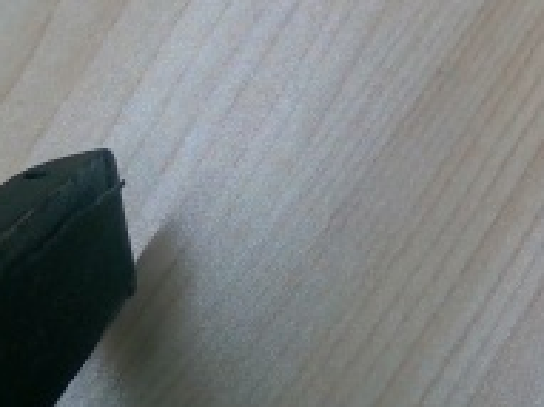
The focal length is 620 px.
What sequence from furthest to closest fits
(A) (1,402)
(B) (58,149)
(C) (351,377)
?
(B) (58,149)
(C) (351,377)
(A) (1,402)

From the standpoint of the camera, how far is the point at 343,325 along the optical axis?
93 mm

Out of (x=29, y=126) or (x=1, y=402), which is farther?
(x=29, y=126)

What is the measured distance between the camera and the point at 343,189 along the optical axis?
101mm

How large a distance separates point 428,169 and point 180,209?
4.1cm

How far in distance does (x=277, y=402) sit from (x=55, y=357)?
0.032 m

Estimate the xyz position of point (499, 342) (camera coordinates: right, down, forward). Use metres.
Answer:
(0.034, 0.021, 0.088)

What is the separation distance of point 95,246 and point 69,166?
0.011 m

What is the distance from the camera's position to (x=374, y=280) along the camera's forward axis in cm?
9.5

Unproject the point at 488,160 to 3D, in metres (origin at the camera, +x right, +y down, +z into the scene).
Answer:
(0.036, -0.007, 0.099)

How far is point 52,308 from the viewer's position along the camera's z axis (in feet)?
0.241

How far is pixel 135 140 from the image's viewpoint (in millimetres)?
111

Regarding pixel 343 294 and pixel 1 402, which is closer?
pixel 1 402

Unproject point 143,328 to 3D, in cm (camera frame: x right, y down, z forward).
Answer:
(-1.9, 1.9, 9.8)

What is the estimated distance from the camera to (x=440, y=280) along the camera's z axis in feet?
0.305

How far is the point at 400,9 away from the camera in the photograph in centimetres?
11.3

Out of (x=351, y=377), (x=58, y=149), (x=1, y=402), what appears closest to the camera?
(x=1, y=402)

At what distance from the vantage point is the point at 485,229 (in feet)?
0.310

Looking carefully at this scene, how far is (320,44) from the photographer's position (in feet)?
0.368

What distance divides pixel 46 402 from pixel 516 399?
6.1 cm

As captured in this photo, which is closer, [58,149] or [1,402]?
[1,402]

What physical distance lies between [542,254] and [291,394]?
1.72 inches
